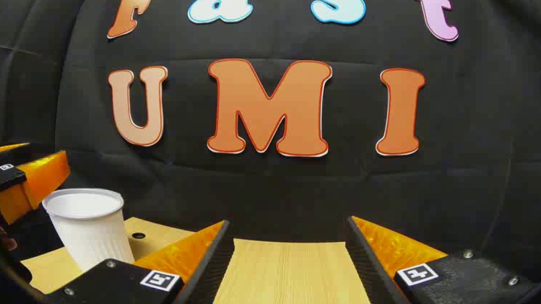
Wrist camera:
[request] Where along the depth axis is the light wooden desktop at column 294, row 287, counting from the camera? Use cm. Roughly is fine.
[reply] The light wooden desktop at column 294, row 287 sits about 52 centimeters away.
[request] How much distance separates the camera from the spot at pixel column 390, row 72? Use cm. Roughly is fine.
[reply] The camera is 56 centimeters from the spot at pixel column 390, row 72.
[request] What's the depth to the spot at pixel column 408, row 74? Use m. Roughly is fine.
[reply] I'd estimate 0.55 meters.
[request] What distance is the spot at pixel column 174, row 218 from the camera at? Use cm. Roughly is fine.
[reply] Roughly 72 centimeters.
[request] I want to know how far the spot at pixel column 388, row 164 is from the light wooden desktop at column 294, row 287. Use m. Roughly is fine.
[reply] My estimate is 0.47 meters.
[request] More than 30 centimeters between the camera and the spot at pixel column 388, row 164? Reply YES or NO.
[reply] YES
